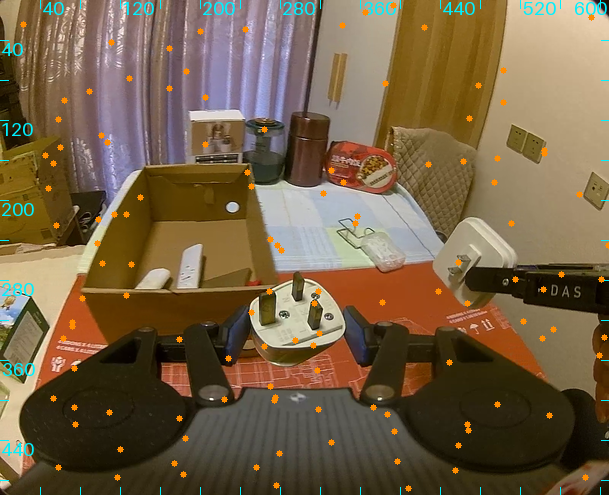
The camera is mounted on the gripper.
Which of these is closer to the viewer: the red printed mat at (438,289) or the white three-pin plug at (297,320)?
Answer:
the white three-pin plug
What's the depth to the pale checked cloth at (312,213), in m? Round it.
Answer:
0.67 metres
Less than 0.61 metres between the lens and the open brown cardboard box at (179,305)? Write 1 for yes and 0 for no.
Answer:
1
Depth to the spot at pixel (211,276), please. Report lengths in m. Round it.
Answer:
0.46 metres
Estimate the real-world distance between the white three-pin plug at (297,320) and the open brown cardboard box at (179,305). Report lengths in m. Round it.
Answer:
0.17 metres
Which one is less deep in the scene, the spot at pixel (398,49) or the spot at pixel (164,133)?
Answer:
the spot at pixel (398,49)
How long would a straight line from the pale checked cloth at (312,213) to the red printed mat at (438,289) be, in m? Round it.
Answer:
0.33 metres
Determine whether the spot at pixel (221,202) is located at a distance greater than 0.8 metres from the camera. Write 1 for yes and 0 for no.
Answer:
0
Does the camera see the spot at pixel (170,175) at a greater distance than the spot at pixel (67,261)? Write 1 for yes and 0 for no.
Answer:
0
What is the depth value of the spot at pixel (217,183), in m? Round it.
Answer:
0.54 metres
